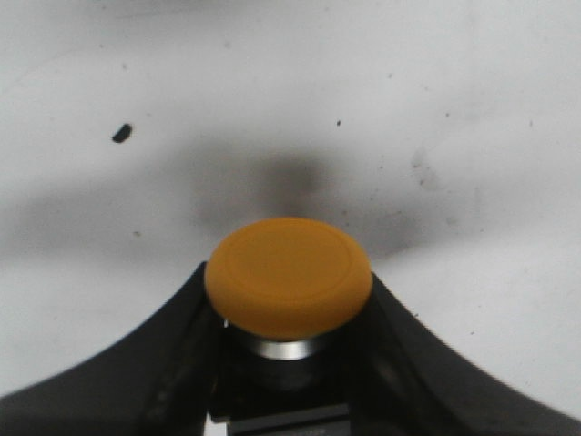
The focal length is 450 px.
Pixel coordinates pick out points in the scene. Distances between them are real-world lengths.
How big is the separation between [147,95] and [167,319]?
0.185 ft

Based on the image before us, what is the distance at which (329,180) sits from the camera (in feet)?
0.434

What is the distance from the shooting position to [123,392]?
6.4 cm

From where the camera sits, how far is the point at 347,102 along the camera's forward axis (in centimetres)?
12.2

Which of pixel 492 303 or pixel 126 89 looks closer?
pixel 126 89

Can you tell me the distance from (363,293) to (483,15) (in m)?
0.081

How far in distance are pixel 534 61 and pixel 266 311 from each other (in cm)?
10.4

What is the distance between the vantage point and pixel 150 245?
0.431 feet

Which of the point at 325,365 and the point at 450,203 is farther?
the point at 450,203

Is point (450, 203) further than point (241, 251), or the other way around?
point (450, 203)

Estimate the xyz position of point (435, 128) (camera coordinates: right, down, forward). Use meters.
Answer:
(0.043, -0.026, 0.131)

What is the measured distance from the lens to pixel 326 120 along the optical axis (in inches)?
4.86

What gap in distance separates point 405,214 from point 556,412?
0.270 ft

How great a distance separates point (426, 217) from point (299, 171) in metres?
0.046

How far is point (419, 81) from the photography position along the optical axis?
12.3 cm

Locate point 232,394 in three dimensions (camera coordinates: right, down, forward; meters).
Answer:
(-0.014, 0.042, 0.109)

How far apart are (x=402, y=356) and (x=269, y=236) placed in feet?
0.147

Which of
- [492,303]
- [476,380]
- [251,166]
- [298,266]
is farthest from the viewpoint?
[492,303]

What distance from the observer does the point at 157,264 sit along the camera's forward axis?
0.135 metres

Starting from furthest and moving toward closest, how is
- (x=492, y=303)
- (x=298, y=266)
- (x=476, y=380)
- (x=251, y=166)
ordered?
(x=492, y=303) → (x=251, y=166) → (x=298, y=266) → (x=476, y=380)

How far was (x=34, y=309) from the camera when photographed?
0.134 metres

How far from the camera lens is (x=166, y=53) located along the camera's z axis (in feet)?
0.354

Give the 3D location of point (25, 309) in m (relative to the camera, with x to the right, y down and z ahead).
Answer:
(-0.078, 0.027, 0.133)
